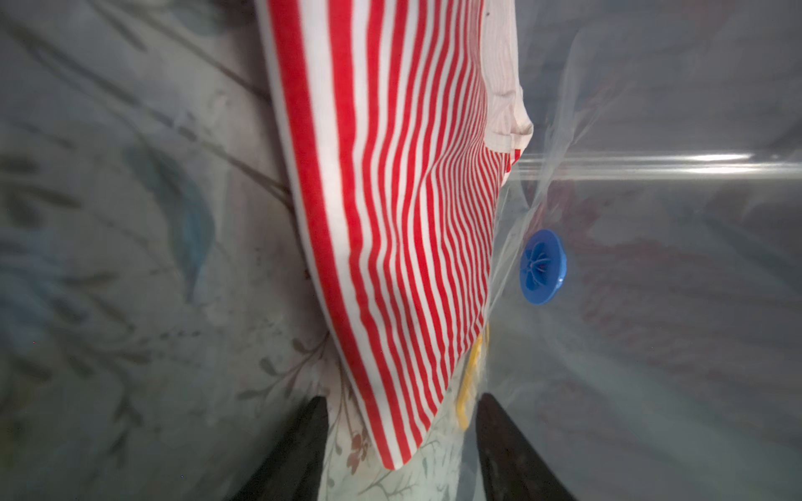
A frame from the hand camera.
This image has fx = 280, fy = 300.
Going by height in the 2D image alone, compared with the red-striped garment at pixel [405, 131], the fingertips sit lower.
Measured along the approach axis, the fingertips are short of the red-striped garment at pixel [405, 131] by 1.6 in.
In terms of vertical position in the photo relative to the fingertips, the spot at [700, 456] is further down.
